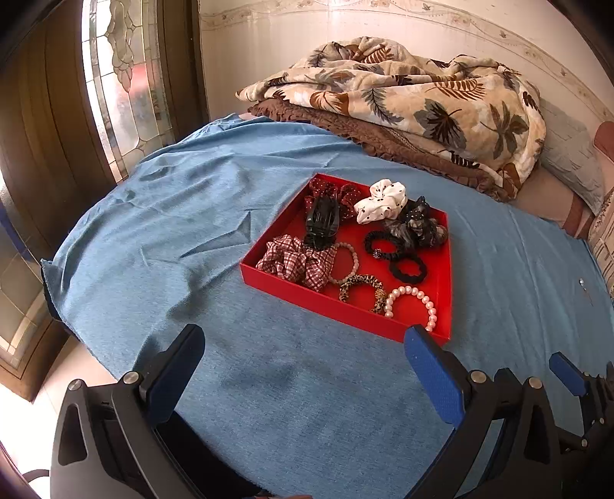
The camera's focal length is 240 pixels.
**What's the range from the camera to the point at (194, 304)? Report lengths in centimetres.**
Its depth is about 23.6cm.

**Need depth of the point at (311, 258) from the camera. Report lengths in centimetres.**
The point at (311, 258) sits about 26.6cm away.

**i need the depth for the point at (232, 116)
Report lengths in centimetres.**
About 67.3cm from the camera.

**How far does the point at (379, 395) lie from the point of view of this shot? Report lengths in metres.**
It's roughly 0.185m from the lens.

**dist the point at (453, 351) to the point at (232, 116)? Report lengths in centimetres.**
approx 85.2cm

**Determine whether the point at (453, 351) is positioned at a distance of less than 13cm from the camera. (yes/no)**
No

